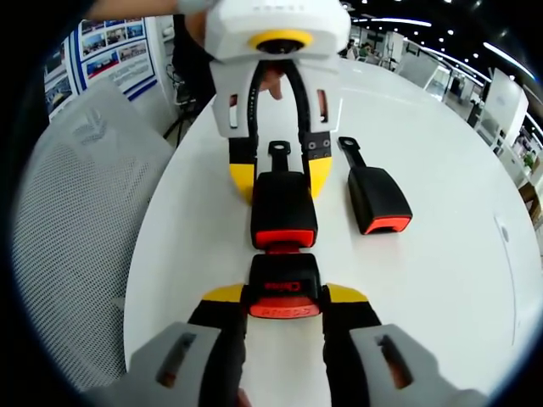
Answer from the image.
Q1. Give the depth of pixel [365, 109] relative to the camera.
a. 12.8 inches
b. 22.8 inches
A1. a

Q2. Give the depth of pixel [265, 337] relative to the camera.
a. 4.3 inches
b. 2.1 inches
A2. a

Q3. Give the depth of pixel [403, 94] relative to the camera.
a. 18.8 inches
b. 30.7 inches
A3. a

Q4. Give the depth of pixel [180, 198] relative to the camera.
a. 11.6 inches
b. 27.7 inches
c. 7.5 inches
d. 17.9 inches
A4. c

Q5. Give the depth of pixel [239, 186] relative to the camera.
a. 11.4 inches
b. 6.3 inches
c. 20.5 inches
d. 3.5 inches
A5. b

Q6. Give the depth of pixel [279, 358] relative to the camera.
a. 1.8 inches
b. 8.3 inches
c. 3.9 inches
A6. c

